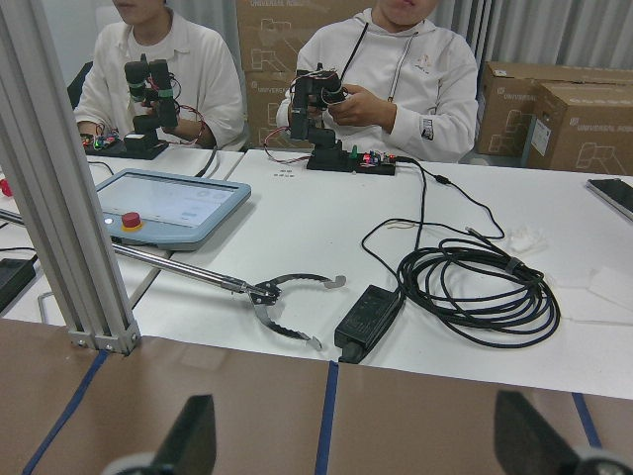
### dist pixel (434, 424) to pixel (165, 193) in cm? Just the number.
65

### What depth would a depth sensor at the camera report for pixel (85, 313) in cm? Just the number.
45

### If I'm looking through this camera, how far away is pixel (21, 182) in cm? Just the number.
38

### how far is pixel (21, 182) from pixel (589, 158) in real life
Report lengths in cm. Just the number.
259

